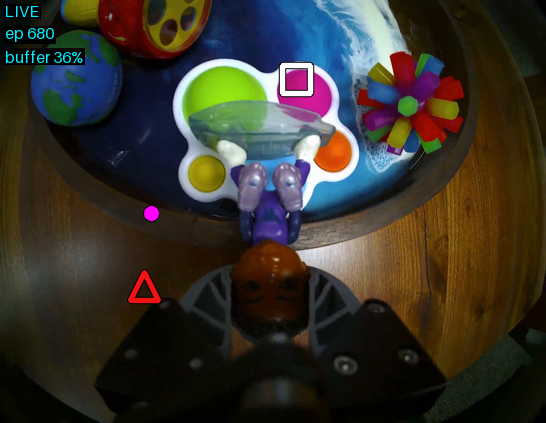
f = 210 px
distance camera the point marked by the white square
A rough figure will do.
15 cm
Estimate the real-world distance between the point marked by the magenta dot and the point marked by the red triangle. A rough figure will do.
8 cm
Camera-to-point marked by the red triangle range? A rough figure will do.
15 cm
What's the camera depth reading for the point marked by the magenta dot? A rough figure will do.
11 cm
